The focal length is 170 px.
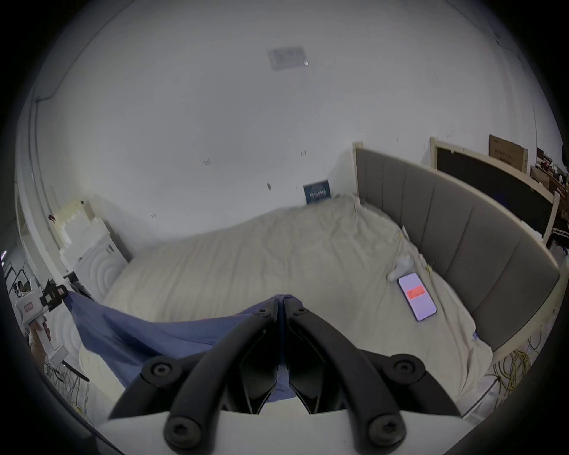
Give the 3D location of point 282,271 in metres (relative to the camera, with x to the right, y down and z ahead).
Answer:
(-0.009, 0.173, 0.652)

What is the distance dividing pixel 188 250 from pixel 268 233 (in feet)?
1.881

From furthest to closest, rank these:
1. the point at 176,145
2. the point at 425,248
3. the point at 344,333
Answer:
the point at 176,145 → the point at 425,248 → the point at 344,333

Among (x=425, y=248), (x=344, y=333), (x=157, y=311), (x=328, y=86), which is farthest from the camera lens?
(x=328, y=86)

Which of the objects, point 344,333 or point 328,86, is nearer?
point 344,333

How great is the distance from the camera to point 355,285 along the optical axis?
50.6 centimetres

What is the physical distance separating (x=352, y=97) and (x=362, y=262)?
996mm

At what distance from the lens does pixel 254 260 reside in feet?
2.464

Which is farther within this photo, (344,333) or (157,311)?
(157,311)

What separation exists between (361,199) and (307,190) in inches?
14.75

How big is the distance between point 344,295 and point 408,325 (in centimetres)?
22.5

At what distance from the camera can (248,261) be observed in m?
0.756

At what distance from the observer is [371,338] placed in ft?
1.149

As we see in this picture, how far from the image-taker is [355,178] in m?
1.093

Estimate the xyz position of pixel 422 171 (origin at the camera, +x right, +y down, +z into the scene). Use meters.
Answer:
(0.463, -0.188, 0.422)

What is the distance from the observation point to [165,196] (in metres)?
1.039

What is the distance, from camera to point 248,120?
2.824 ft

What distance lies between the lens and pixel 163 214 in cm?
110.5

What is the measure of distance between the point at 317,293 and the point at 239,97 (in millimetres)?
1085

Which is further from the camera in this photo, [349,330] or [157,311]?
[157,311]

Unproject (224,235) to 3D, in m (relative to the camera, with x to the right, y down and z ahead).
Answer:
(-0.390, 0.048, 1.046)

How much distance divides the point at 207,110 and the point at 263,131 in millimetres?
380

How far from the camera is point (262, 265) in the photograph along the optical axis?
0.712 m
